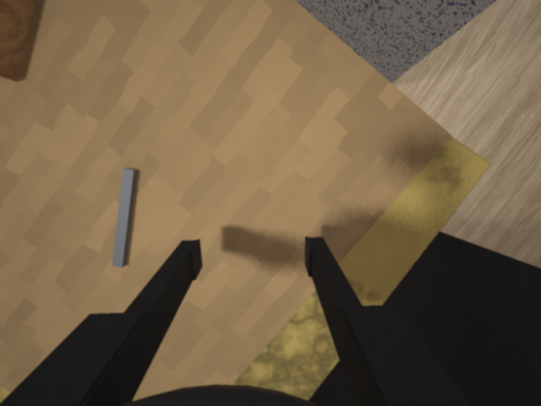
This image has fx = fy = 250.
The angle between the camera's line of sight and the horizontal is 83°.
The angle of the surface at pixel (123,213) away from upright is 90°.
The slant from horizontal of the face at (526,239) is 0°.
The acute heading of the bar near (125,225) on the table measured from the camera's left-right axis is 79°.
